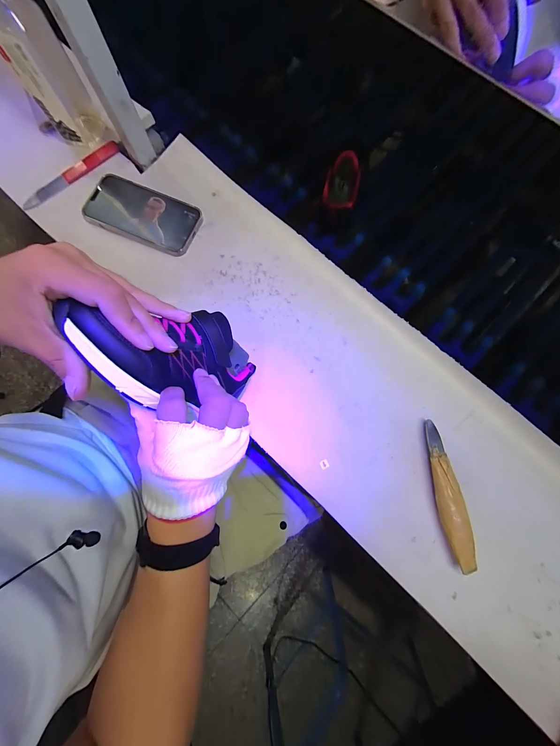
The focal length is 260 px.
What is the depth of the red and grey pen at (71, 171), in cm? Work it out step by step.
Opposite edges: (23, 208), (118, 144)
Real size across the view ≈ 17.9 cm
Size in pixels = √((118 - 23)² + (208 - 144)²) = 115 px
Distance from the camera = focal length × real size / size in pixels = 260 × 17.9 / 115 = 40.5 cm
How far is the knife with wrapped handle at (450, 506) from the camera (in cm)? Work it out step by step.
Opposite edges: (426, 419), (469, 574)
Real size across the view ≈ 19.0 cm
Size in pixels = √((469 - 426)² + (574 - 419)²) = 161 px
Distance from the camera = focal length × real size / size in pixels = 260 × 19.0 / 161 = 30.7 cm
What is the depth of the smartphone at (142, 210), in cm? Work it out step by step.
Opposite edges: (91, 194), (195, 235)
Real size across the view ≈ 16.6 cm
Size in pixels = √((195 - 91)² + (235 - 194)²) = 112 px
Distance from the camera = focal length × real size / size in pixels = 260 × 16.6 / 112 = 38.5 cm
